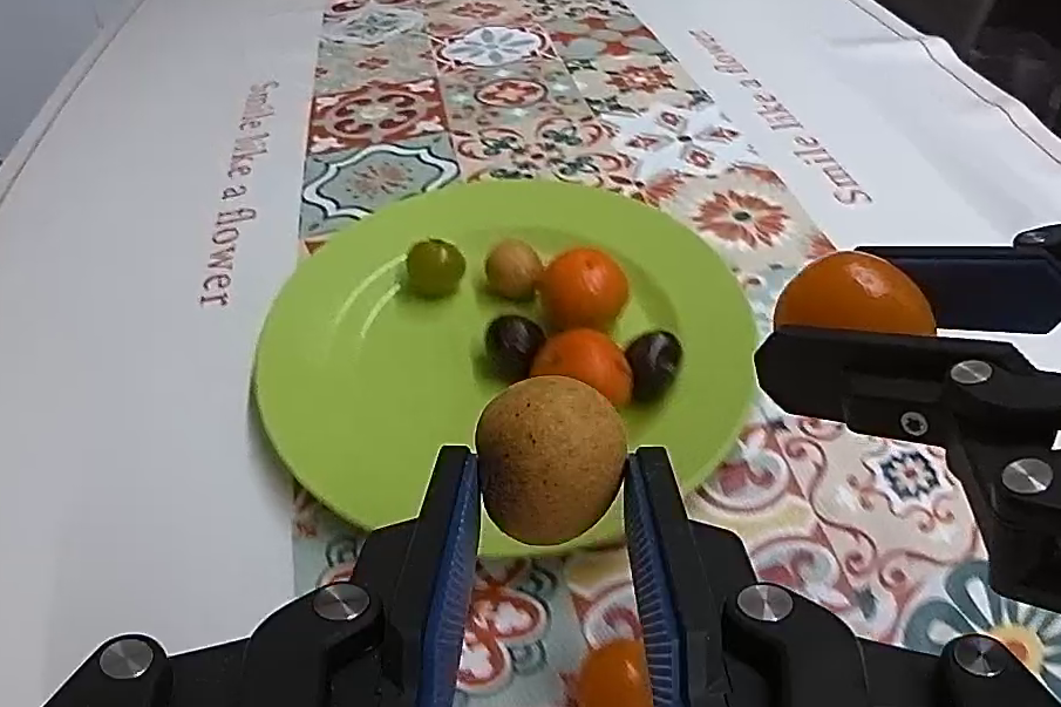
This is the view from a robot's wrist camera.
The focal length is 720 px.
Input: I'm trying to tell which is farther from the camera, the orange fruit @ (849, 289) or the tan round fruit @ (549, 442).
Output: the orange fruit
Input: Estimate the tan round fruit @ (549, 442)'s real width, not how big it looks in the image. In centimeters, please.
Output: approx. 2.4 centimetres
